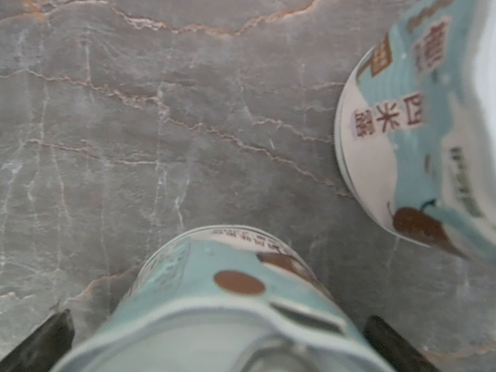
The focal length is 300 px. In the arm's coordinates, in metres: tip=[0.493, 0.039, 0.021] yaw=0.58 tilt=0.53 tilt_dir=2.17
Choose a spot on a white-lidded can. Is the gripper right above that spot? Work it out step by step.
White-lidded can: pixel (228, 344)
Where the gripper would land: (213, 311)
Error right in the image ≈ 0.003 m
Error up in the image ≈ 0.021 m (measured parallel to the ground, though from here the point appears below the landing spot)
Image right, in the arm's axes = (cos(yaw), sin(yaw)) = (cos(0.58), sin(0.58)) = (0.836, 0.548)
Image up, in the arm's axes = (-sin(yaw), cos(yaw)) = (-0.548, 0.836)
Move = error right · image right + error up · image up = 0.003 · (0.836, 0.548) + 0.021 · (-0.548, 0.836) = (-0.009, 0.019) m
New position = tip + move = (0.493, 0.039) + (-0.009, 0.019) = (0.484, 0.058) m
Distance to move = √((-0.009)² + 0.019²) = 0.021 m
Lined up (within 0.02 m)? 0.021 ≥ 0.02, so no
